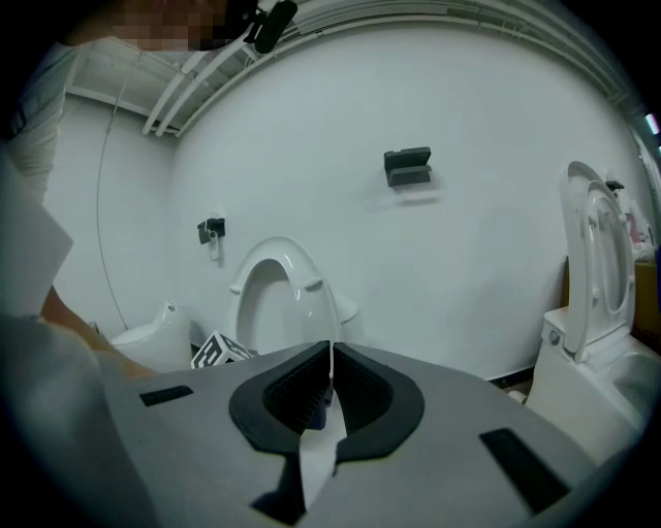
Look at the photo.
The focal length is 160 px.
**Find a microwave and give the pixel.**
Can't see any microwave.

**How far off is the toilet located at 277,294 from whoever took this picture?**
393 millimetres.

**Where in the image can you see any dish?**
Not found.

